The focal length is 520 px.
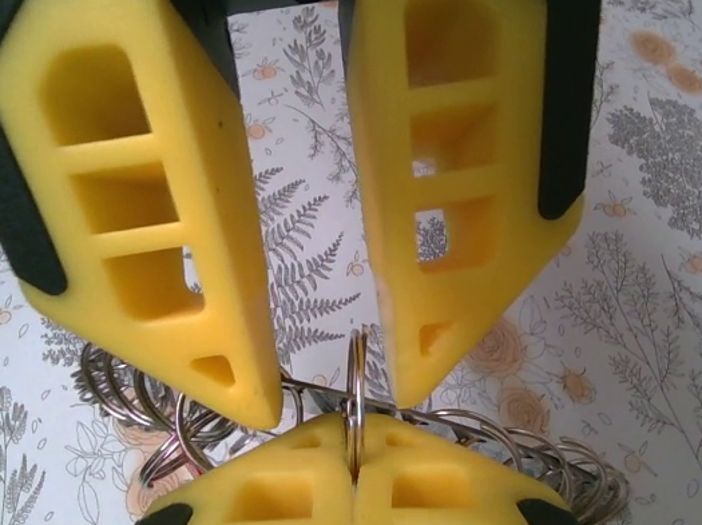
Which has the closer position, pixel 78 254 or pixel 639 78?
pixel 78 254

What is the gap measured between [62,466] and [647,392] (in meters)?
0.326

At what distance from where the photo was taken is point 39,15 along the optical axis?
0.169 feet

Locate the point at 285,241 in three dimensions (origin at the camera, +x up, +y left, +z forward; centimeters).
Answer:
(1.4, 4.1, 33.0)

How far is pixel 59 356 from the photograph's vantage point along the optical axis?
11.20 inches

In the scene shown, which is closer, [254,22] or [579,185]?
[579,185]

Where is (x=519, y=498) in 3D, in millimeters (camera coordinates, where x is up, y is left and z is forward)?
(-29, -20, 64)

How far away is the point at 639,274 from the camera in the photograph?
34.7 cm

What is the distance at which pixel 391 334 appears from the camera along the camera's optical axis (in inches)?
3.03

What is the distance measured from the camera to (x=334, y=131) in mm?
372

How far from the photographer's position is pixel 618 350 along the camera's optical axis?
1.055ft

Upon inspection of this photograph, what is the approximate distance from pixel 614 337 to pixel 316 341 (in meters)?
0.185

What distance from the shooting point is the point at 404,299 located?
0.070m

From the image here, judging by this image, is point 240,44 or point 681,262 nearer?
point 681,262

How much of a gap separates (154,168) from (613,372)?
32.0cm

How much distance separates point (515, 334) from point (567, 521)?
0.270m

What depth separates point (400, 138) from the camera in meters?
0.061
